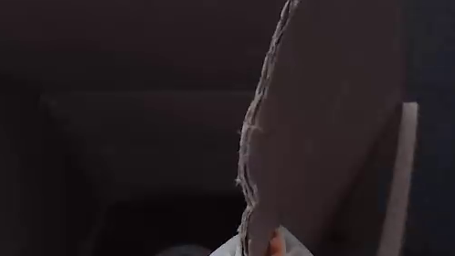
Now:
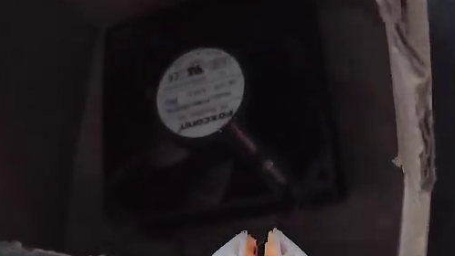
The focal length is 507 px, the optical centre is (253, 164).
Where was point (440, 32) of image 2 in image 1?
out of view
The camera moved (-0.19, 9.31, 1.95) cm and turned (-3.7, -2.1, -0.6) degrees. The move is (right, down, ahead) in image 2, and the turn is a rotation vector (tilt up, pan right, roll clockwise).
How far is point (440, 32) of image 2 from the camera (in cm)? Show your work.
Same point in image 1: out of view, so can't triangulate
Estimated depth ~ 21.3 cm
